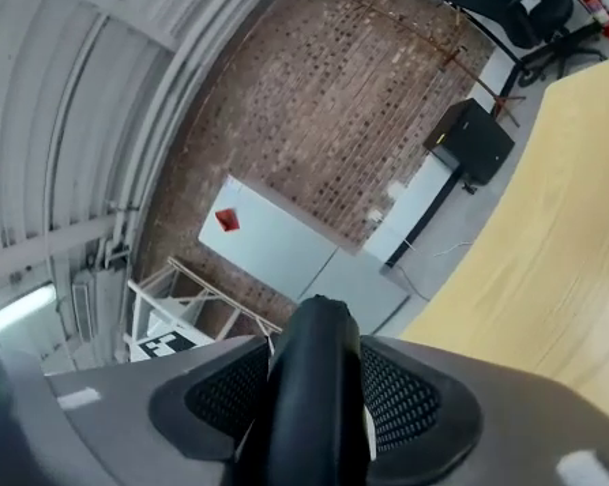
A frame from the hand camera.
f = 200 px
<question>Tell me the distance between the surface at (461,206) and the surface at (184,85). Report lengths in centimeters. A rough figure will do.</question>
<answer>245 cm.</answer>
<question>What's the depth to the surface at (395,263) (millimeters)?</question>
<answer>1787 mm.</answer>
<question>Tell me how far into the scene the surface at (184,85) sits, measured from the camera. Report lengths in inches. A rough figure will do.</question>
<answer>54 in.</answer>
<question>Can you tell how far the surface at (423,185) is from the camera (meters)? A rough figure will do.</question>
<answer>1.57 m.</answer>
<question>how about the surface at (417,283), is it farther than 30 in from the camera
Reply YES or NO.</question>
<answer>YES.</answer>
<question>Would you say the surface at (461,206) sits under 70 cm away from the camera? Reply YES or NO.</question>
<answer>NO.</answer>
